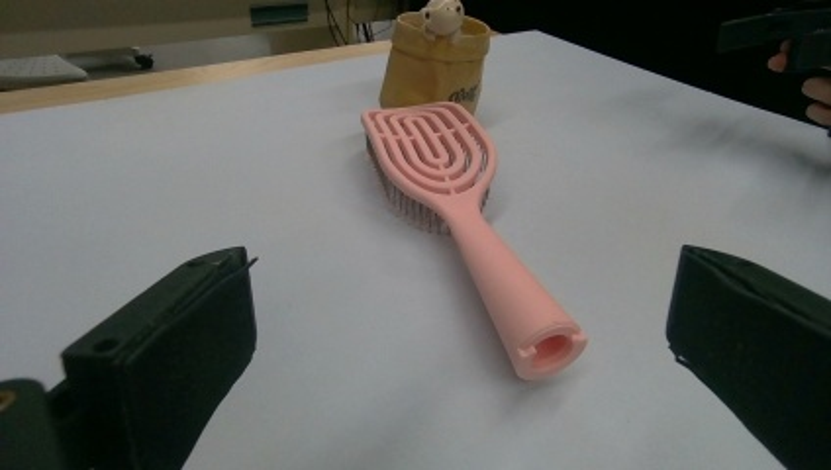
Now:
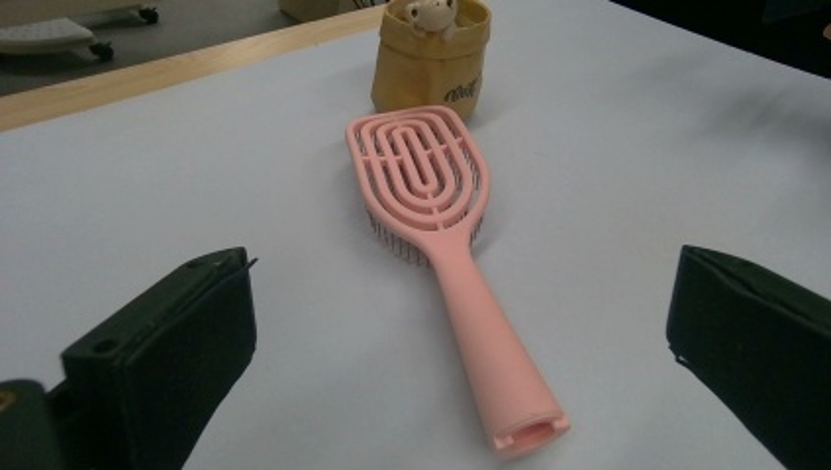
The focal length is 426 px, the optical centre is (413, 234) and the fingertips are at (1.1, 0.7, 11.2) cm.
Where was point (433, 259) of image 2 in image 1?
[447, 217]
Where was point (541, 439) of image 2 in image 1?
[558, 361]
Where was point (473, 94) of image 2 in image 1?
[473, 100]
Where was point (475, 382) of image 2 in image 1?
[494, 308]
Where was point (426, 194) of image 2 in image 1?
[438, 166]
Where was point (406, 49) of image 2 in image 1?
[416, 52]
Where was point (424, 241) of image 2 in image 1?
[438, 202]
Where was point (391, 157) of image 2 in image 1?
[404, 137]
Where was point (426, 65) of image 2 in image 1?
[434, 66]
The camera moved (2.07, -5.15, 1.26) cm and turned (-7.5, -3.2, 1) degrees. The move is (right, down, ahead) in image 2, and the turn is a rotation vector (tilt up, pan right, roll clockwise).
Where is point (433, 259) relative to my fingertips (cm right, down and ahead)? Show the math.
In image 1: (447, 217)
Lens distortion: small
With the camera's turn undone = (447, 217) rotated by (7.5, 3.2, -1) degrees = (471, 159)
Parallax in y = 159 − 259 = -100 px
Pixels from centre = 159 − 234 = -75 px
Depth = (focal length × move down − pixels from centre × move ahead) ÷ parallax = (426 × (-5.15) − (-75) × 1.26) ÷ (-100) = (-2193.9 − (-94.5)) ÷ (-100) = -2099.4 ÷ (-100) = 21.0 cm
Right of the camera = (x − centre x) × depth ÷ focal length = (433 − 413) × 21.0 ÷ 426 = 1.0 cm
Down from the camera = (y − centre y) × depth ÷ focal length = (259 − 234) × 21.0 ÷ 426 = 1.2 cm
Offset = (right, down, depth) − fingertips = (1.0, 1.2, 21.0) − (1.1, 0.7, 11.2) = (-0.1, 0.5, 9.8) cm
Would closing now pinch that exact spot? no
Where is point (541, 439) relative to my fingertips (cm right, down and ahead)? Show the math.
In image 1: (558, 361)
Lens distortion: small
With the camera's turn undone = (558, 361) rotated by (7.5, 3.2, -1) degrees = (582, 301)
Parallax in y = 301 − 439 = -138 px
Pixels from centre = 301 − 234 = 67 px
Depth = (focal length × move down − pixels from centre × move ahead) ÷ parallax = (426 × (-5.15) − 67 × 1.26) ÷ (-138) = (-2193.9 − 84.42) ÷ (-138) = -2278.32 ÷ (-138) = 16.5 cm
Right of the camera = (x − centre x) × depth ÷ focal length = (541 − 413) × 16.5 ÷ 426 = 5.0 cm
Down from the camera = (y − centre y) × depth ÷ focal length = (439 − 234) × 16.5 ÷ 426 = 7.9 cm
Offset = (right, down, depth) − fingertips = (5.0, 7.9, 16.5) − (1.1, 0.7, 11.2) = (3.9, 7.2, 5.3) cm
Would closing now pinch that exact spot? no
